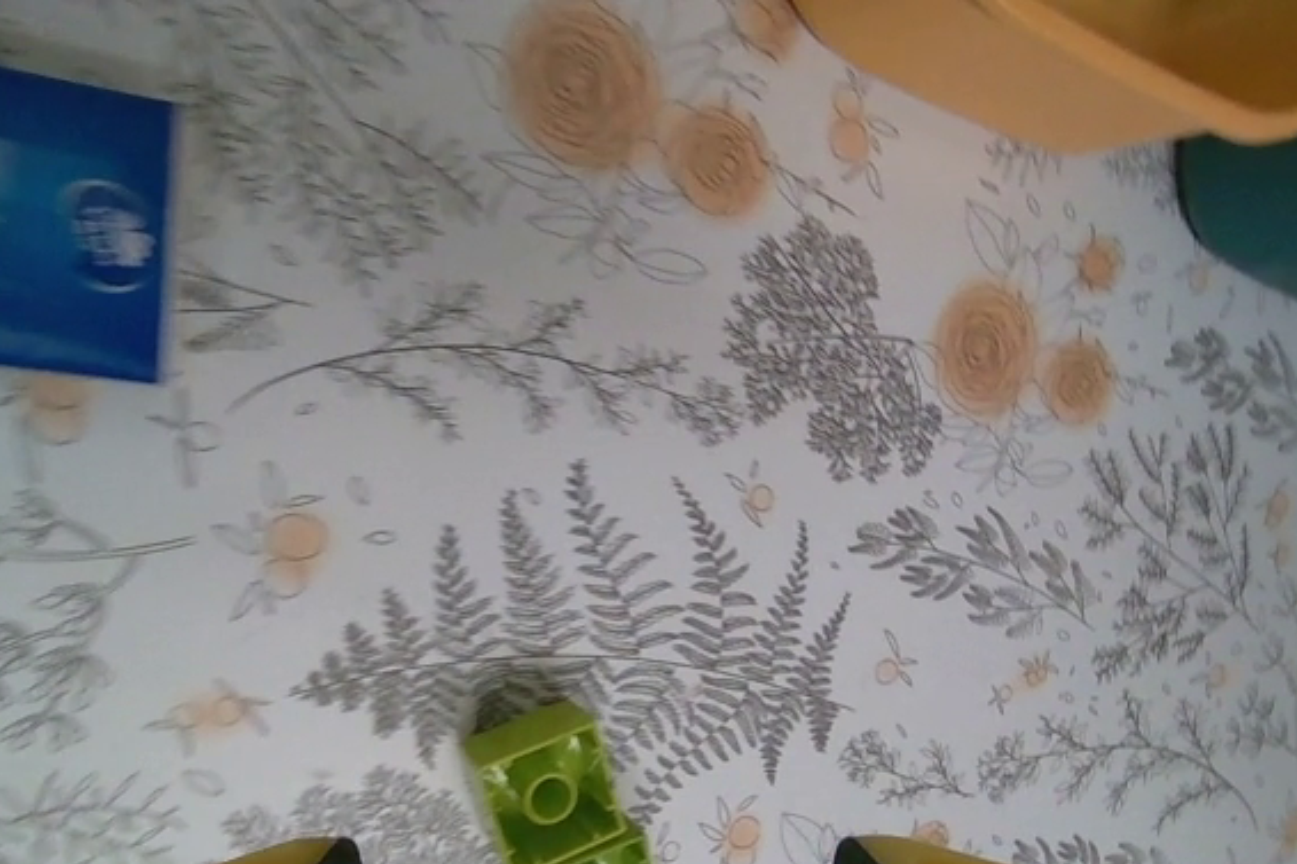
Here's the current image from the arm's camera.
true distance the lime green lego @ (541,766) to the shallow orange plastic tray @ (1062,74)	20.8 centimeters
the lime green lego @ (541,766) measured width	3.1 centimeters
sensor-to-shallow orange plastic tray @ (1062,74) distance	21.2 centimeters
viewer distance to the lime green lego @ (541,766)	21.7 centimeters
